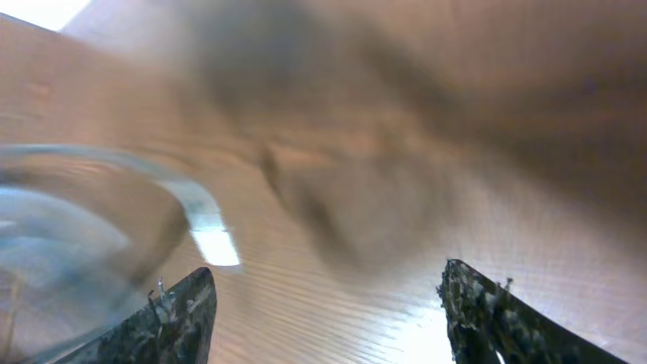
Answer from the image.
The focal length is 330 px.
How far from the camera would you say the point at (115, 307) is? 39.9 centimeters
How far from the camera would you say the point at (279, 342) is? 23.7 centimeters
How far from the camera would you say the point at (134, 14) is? 45.2 centimeters
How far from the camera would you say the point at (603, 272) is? 13.4 centimeters
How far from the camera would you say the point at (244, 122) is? 28.4 centimeters
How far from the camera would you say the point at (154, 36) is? 40.9 centimeters
